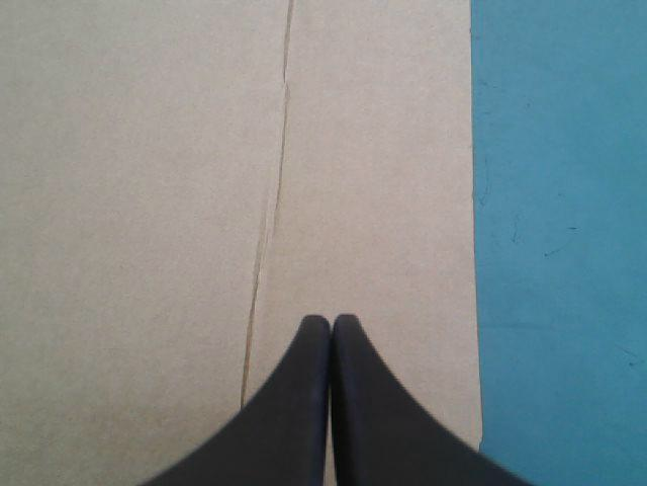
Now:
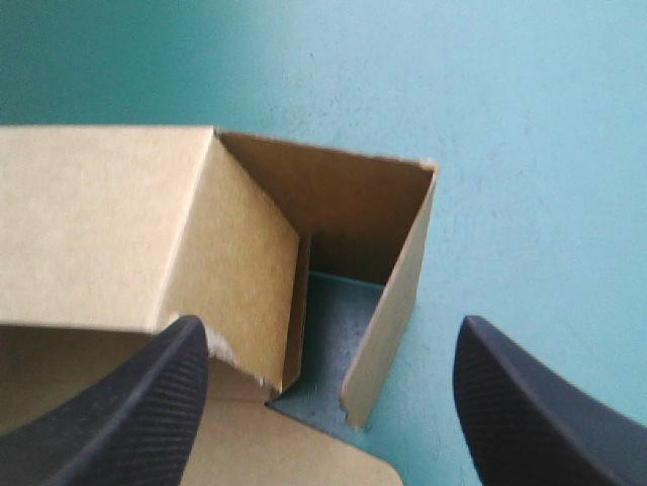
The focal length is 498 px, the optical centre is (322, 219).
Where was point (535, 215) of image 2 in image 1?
out of view
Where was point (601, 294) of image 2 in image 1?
out of view
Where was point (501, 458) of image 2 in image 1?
on the gripper
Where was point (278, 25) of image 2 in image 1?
out of view
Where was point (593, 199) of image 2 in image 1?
out of view
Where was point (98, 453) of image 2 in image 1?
on the gripper
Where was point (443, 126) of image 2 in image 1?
out of view
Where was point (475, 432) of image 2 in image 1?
on the gripper
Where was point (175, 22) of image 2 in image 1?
out of view
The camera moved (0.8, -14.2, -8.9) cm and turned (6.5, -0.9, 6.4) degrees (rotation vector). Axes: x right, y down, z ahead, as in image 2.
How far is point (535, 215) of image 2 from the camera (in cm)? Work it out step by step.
Same point in image 1: out of view, so can't triangulate
Estimated depth ≈ 39.4 cm
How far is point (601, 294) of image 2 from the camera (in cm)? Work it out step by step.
Same point in image 1: out of view, so can't triangulate
Estimated depth ≈ 36.5 cm
